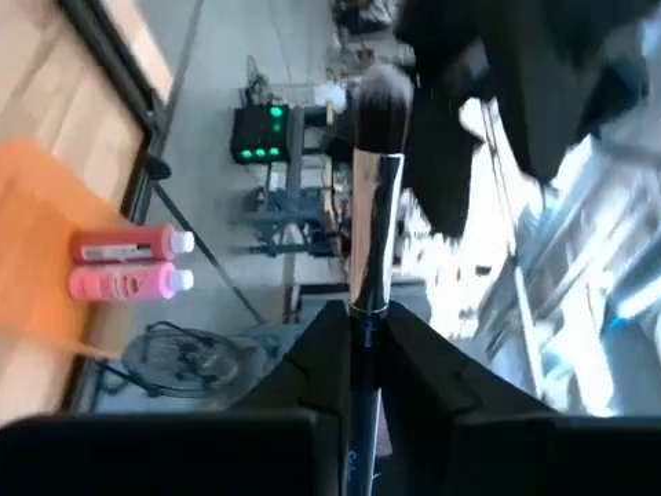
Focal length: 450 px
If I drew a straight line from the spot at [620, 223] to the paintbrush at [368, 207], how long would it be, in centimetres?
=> 359.0
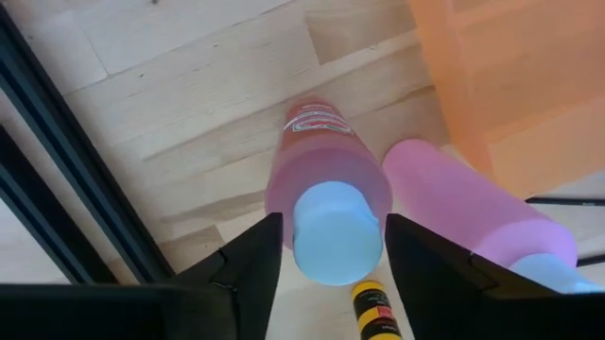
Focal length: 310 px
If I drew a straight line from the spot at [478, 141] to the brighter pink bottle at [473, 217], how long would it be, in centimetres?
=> 14.0
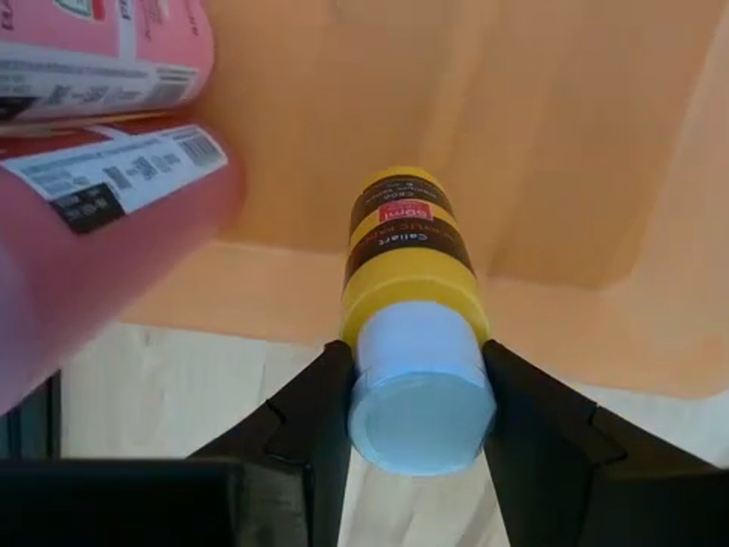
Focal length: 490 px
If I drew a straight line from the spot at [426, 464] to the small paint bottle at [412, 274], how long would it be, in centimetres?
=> 3.8
